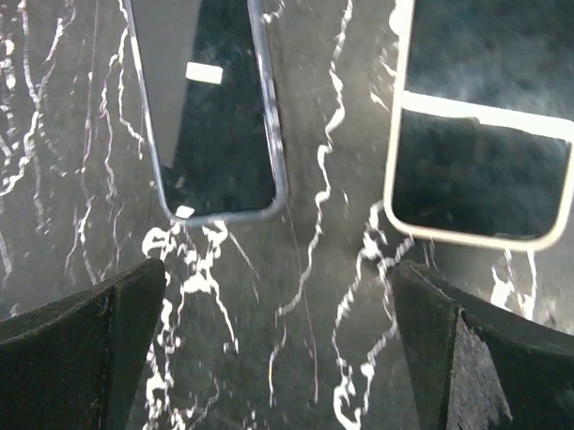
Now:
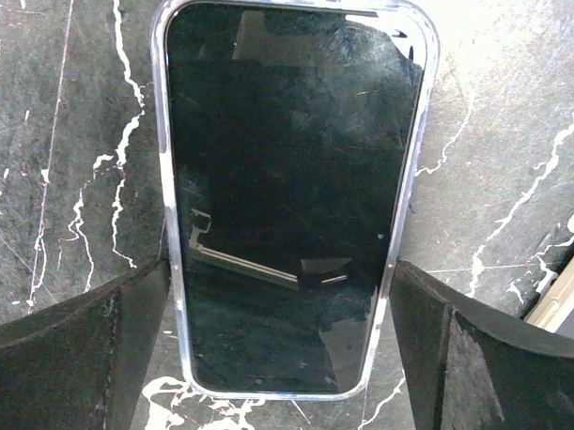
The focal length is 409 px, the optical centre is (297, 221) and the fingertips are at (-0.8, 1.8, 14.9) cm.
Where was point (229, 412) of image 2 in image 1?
[198, 267]
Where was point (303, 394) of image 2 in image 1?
[241, 215]
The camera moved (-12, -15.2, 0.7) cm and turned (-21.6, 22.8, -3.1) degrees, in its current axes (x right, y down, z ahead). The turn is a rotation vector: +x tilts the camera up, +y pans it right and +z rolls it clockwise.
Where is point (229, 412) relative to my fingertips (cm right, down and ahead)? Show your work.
Same point in image 1: (198, 267)
Lens distortion: small
Without the rotation = (198, 267) rotated by (21.6, -22.8, 3.1) degrees = (-13, 88)
Shift in y = 88 - 412 = -324 px
Pixels from centre = 88 - 221 = -133 px
Depth = (focal length * move down - pixels from centre * move ahead) / shift = (409 * (-15.2) - (-133) * 0.7) / (-324) = (-6216.8 - (-93.1)) / (-324) = -6123.7 / (-324) = 18.9 cm
Right of the camera = (x - centre x) * depth / focal length = (229 - 297) * 18.9 / 409 = -3.1 cm
Down from the camera = (y - centre y) * depth / focal length = (412 - 221) * 18.9 / 409 = 8.8 cm
Offset = (right, down, depth) - fingertips = (-3.1, 8.8, 18.9) - (-0.8, 1.8, 14.9) = (-2.3, 7.0, 4.0) cm
Between the fingers? no
